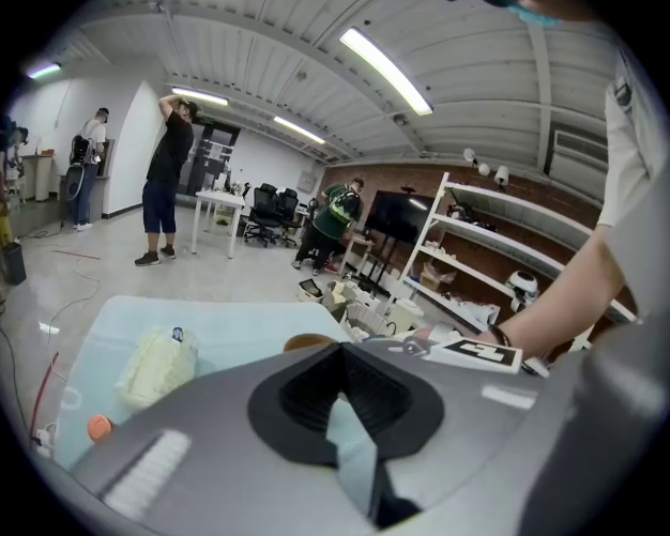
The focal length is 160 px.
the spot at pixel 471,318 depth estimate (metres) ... 1.3
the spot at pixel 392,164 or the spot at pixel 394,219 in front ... spot at pixel 394,219
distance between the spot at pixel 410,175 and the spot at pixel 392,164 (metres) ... 0.6
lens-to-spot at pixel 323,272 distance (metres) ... 2.8
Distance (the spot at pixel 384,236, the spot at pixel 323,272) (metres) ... 1.3
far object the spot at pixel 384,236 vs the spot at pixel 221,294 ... spot at pixel 384,236
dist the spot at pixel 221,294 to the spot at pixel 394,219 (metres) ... 2.5
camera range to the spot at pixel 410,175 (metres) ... 2.6
